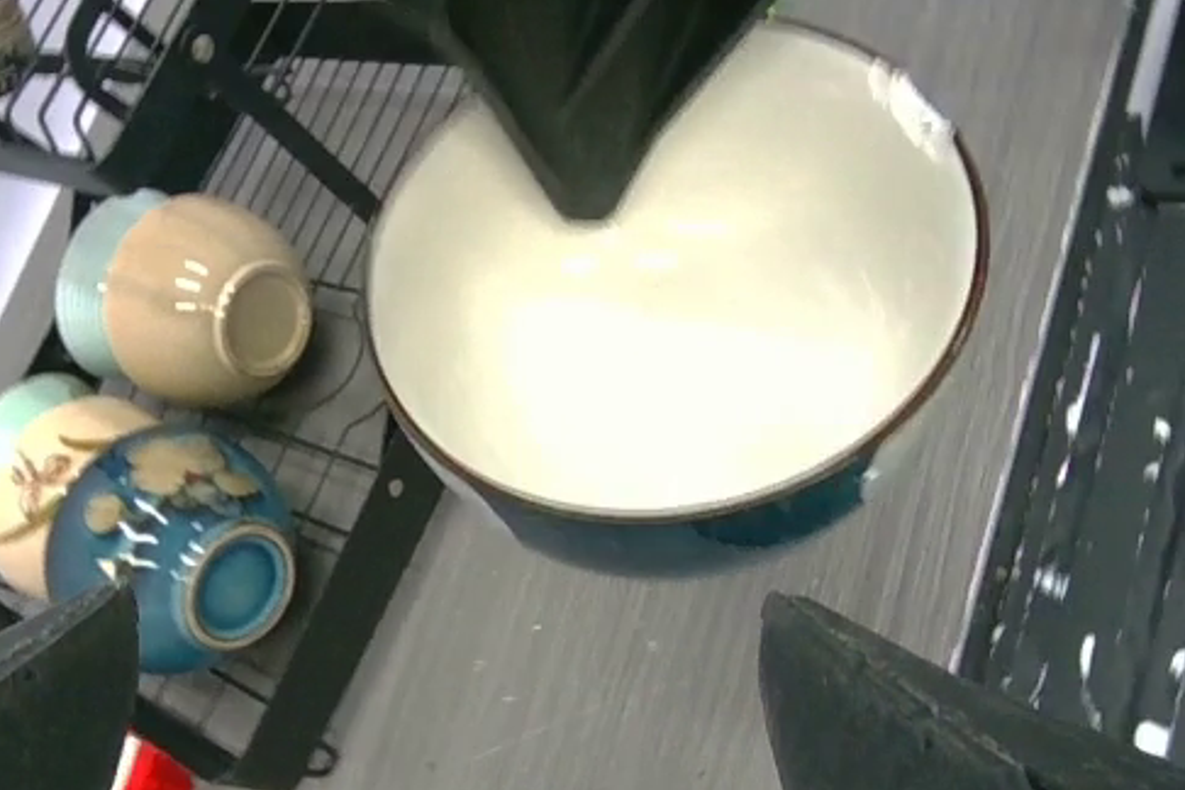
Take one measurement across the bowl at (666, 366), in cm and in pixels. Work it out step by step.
True span ≈ 11.0 cm
Edge pixels: (388, 395), (985, 229)
Span in the image = √((985 - 388)² + (395 - 229)²) = 620 px
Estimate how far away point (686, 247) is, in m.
0.234
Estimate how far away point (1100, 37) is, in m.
0.443
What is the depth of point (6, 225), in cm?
81.8
